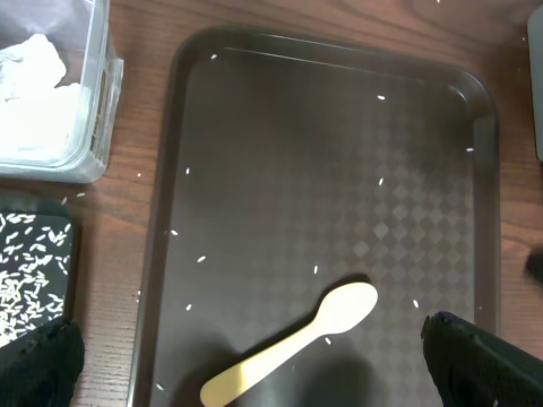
Q: With 16in more along my pointing direction, would I still be short of the black tray seen at column 332, row 136? Return JSON.
A: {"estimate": false}
Q: distance left right from fingers to the black tray seen at column 332, row 136 (inches)? Return JSON. Use signs: + is left.
A: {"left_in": -2.8}
